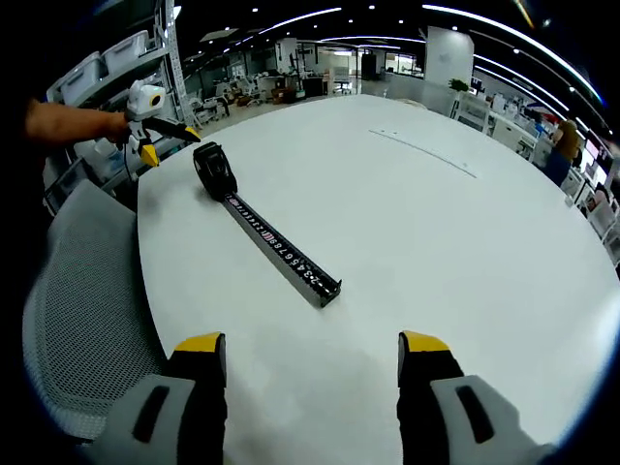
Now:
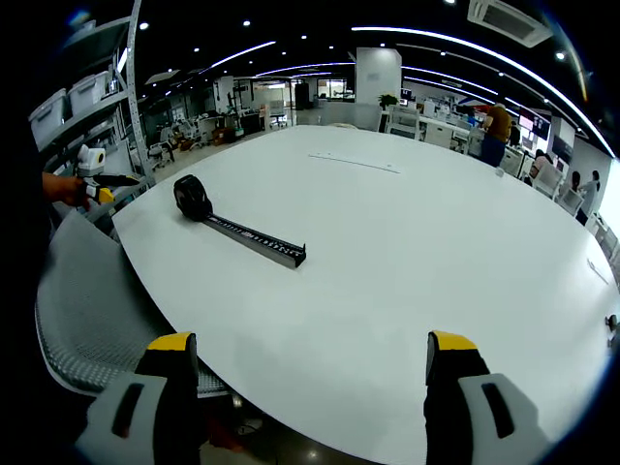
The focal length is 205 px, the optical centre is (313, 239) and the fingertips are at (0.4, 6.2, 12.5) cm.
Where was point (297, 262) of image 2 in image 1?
[323, 301]
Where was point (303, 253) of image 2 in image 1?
[336, 290]
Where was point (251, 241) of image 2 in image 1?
[270, 250]
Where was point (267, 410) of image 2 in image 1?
out of view
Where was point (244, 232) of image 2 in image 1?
[266, 231]
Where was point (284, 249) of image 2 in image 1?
[311, 275]
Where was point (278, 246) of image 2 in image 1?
[304, 268]
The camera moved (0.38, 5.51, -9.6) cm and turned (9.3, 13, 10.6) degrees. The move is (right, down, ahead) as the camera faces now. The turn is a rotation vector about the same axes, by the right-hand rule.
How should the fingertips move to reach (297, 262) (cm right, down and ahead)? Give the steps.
Match in image 1: (323, 301)
Lens distortion: small
Without the rotation = (323, 301) rotated by (-9.3, -13, -10.6) degrees = (291, 341)
Parallax in y = 341 - 262 = 79 px
Pixels from centre = 341 - 239 = 102 px
Depth = (focal length * move down - pixels from centre * move ahead) / parallax = (205 * 5.51 - 102 * (-9.6)) / 79 = (1129.55 - (-979.2)) / 79 = 2108.75 / 79 = 26.7 cm
Right of the camera = (x - centre x) * depth / focal length = (297 - 313) * 26.7 / 205 = -2.1 cm
Down from the camera = (y - centre y) * depth / focal length = (262 - 239) * 26.7 / 205 = 3.0 cm
Offset = (right, down, depth) - fingertips = (-2.1, 3.0, 26.7) - (0.4, 6.2, 12.5) = (-2.5, -3.2, 14.2) cm
Between the fingers? no
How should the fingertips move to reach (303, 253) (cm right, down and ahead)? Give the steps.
Match in image 1: (336, 290)
Lens distortion: small
Without the rotation = (336, 290) rotated by (-9.3, -13, -10.6) degrees = (302, 326)
Parallax in y = 326 - 253 = 73 px
Pixels from centre = 326 - 239 = 87 px
Depth = (focal length * move down - pixels from centre * move ahead) / parallax = (205 * 5.51 - 87 * (-9.6)) / 73 = (1129.55 - (-835.2)) / 73 = 1964.75 / 73 = 26.9 cm
Right of the camera = (x - centre x) * depth / focal length = (303 - 313) * 26.9 / 205 = -1.3 cm
Down from the camera = (y - centre y) * depth / focal length = (253 - 239) * 26.9 / 205 = 1.8 cm
Offset = (right, down, depth) - fingertips = (-1.3, 1.8, 26.9) - (0.4, 6.2, 12.5) = (-1.7, -4.4, 14.4) cm
Between the fingers? no
